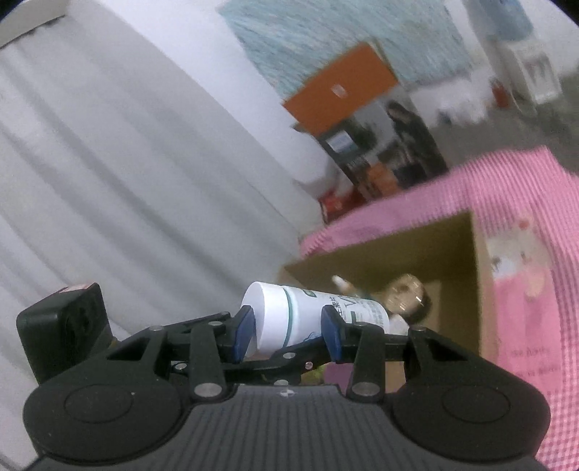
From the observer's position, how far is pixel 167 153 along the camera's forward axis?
1146mm

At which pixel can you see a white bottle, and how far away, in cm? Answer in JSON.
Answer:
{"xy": [311, 319], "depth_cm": 14.1}

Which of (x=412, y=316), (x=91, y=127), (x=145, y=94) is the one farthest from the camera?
(x=145, y=94)

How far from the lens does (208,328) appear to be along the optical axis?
8.9 cm

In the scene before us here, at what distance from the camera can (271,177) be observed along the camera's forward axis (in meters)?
1.389

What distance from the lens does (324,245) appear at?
55.2 centimetres

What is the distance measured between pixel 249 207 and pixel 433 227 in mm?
1136

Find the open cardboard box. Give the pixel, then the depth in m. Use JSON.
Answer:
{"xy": [452, 250], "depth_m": 0.287}

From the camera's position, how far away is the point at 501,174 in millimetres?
327

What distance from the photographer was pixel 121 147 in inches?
39.51

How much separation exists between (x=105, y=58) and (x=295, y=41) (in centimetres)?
106.3

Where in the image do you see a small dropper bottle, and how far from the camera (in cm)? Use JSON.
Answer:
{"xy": [342, 283], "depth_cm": 32.6}

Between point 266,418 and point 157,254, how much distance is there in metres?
1.176

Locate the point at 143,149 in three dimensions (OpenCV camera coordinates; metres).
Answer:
(-0.685, -0.458, 1.074)

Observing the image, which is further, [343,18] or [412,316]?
[343,18]

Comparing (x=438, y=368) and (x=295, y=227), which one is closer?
(x=438, y=368)

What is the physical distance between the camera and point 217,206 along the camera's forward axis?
4.178ft

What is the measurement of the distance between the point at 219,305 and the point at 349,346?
1.227 meters

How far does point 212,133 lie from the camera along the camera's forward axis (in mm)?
1258

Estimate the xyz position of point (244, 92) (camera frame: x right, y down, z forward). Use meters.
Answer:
(-0.249, -0.852, 1.295)

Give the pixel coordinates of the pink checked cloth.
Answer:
(525, 188)
